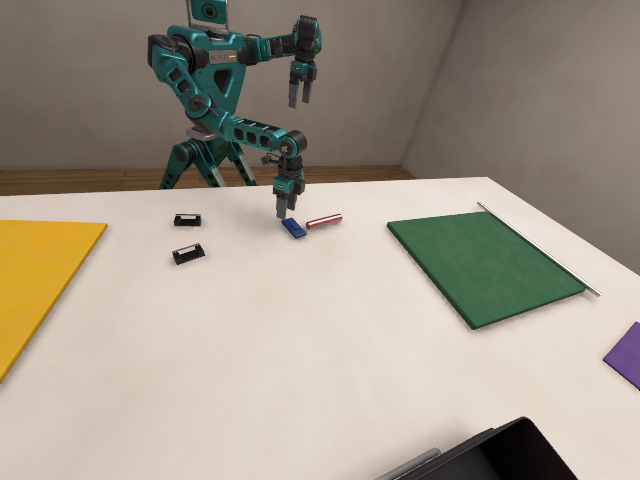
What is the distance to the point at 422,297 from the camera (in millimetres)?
713

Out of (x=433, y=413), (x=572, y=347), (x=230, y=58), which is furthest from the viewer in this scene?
(x=230, y=58)

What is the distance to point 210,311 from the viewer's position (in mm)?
577

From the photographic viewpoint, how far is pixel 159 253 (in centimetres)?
67.2

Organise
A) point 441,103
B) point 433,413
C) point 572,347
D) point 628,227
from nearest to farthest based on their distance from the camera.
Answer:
point 433,413 < point 572,347 < point 628,227 < point 441,103

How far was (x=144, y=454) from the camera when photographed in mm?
389

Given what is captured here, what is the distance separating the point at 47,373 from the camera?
44.3 centimetres

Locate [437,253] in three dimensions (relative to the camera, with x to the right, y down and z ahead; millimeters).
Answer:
(372, 43, 833)

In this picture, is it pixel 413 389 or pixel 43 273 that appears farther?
pixel 43 273

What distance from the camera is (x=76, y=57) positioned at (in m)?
1.69

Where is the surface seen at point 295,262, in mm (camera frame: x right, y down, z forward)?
(-68, 62, 729)

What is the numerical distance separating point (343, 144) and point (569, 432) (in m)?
2.69

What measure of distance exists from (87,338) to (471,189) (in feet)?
4.90

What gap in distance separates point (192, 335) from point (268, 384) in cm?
18.4

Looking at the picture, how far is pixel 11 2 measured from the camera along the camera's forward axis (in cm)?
145.9

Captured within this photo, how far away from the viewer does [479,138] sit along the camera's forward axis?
7.588 feet

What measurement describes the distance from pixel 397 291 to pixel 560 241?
2.791ft

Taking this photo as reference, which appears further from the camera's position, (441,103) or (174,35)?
(441,103)

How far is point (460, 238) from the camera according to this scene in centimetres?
91.8

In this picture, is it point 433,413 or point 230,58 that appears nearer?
point 433,413

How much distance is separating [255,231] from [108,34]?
6.319 feet

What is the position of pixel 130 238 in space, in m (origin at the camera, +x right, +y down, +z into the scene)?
(-0.499, -0.004, 0.693)

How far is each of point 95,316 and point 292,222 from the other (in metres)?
0.51
